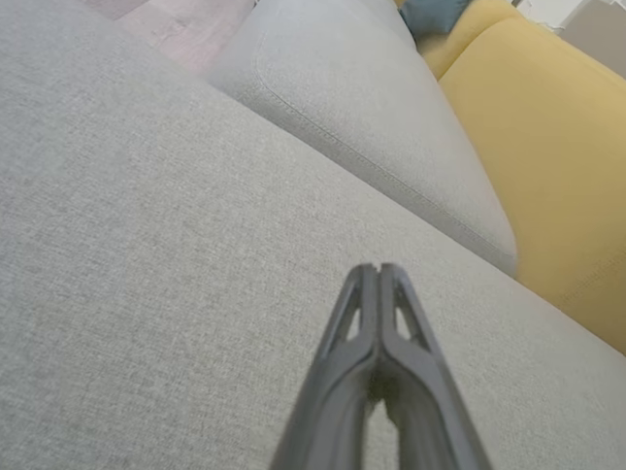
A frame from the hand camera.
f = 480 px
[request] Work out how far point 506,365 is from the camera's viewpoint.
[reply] 360 mm
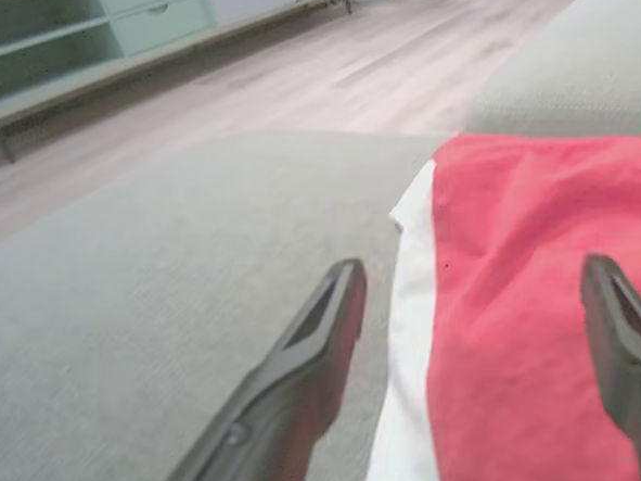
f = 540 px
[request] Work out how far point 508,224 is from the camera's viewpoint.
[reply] 188 mm
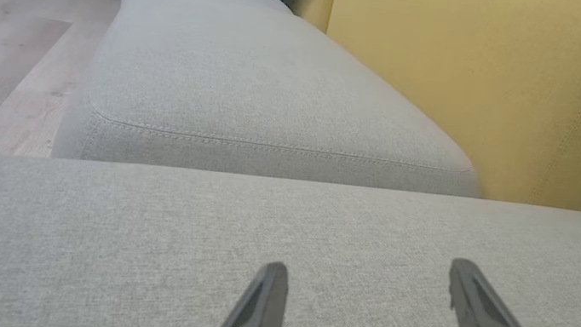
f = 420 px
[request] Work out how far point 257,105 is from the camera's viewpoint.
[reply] 546 mm
